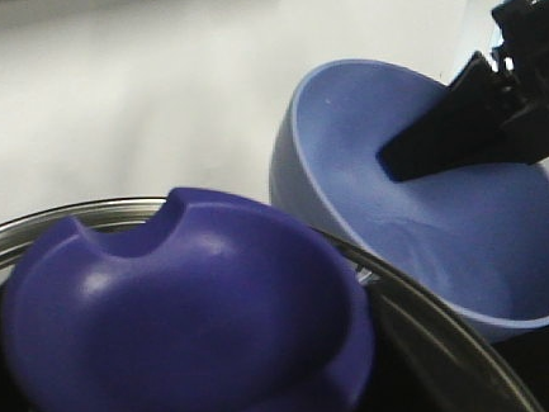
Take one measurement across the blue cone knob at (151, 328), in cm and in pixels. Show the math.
Actual size ≈ 5.9 cm
Endpoints: (3, 319), (371, 342)
Size in pixels = √((371 - 3)² + (342 - 319)²) = 369 px
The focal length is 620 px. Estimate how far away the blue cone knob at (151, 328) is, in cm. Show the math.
Distance = focal length × actual size / size in pixels = 620 × 5.9 / 369 = 9.9 cm
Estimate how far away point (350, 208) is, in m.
0.331
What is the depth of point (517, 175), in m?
0.327
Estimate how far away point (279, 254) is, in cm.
11.6
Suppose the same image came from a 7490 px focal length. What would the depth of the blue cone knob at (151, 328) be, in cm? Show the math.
Distance = focal length × actual size / size in pixels = 7490 × 5.9 / 369 = 119.8 cm
